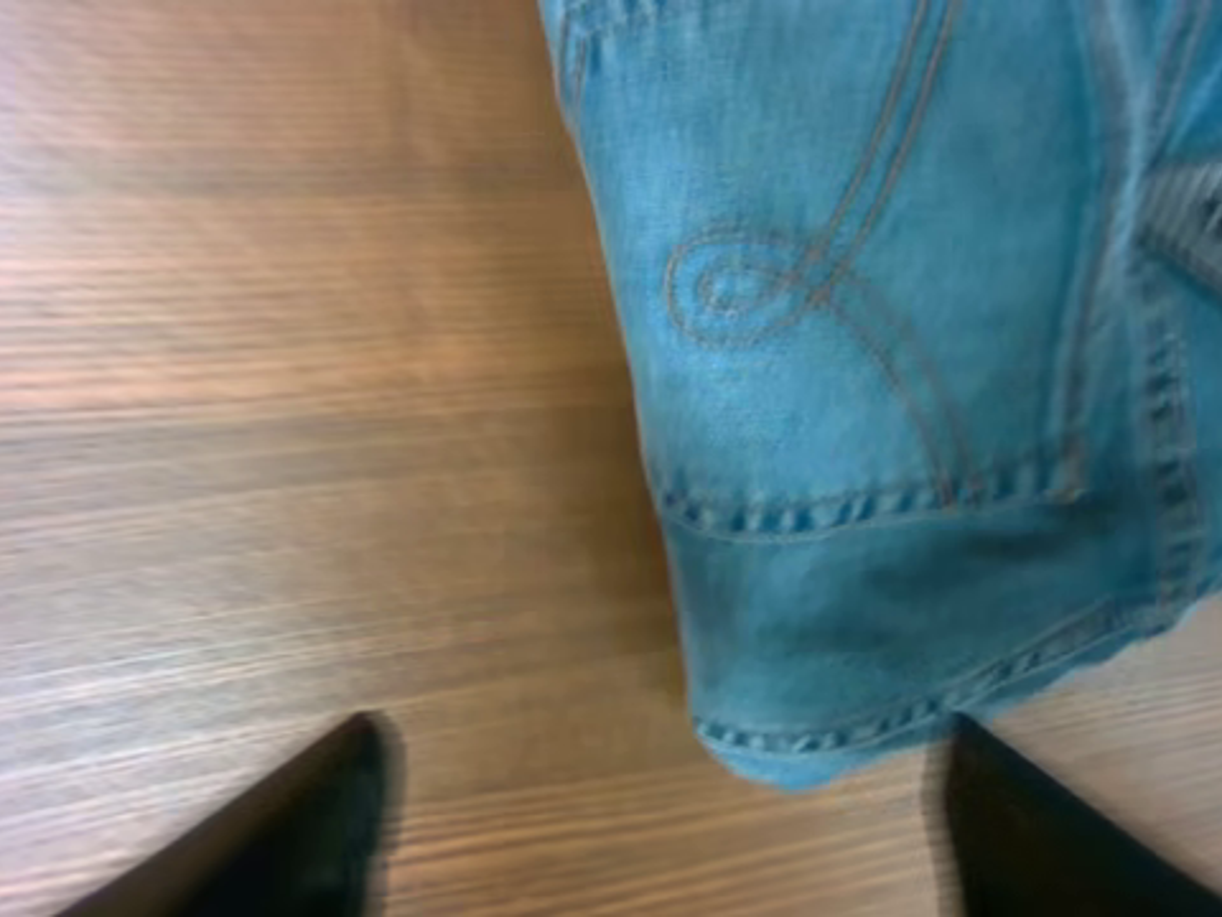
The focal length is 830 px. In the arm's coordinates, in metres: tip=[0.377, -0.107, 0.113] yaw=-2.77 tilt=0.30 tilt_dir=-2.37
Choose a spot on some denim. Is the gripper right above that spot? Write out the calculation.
Denim: at (991, 447)
Going straight down, the gripper lands at: (526, 429)
Offset right in the picture ≈ 0.132 m
Offset up in the picture ≈ -0.012 m
Picture right, in the arm's axes = (cos(yaw), sin(yaw)) = (cos(-2.77), sin(-2.77)) = (-0.932, -0.363)
Picture up, in the arm's axes = (-sin(yaw), cos(yaw)) = (0.363, -0.932)
Move = offset right * picture right + offset up * picture up = 0.132 * (-0.932, -0.363) + (-0.012) * (0.363, -0.932) = (-0.127, -0.037) m
New position = tip + move = (0.377, -0.107) + (-0.127, -0.037) = (0.250, -0.144) m
Distance to move = sqrt((-0.127)^2 + (-0.037)^2) = 0.132 m
Lined up (within 0.02 m)? 0.132 >= 0.02, so no
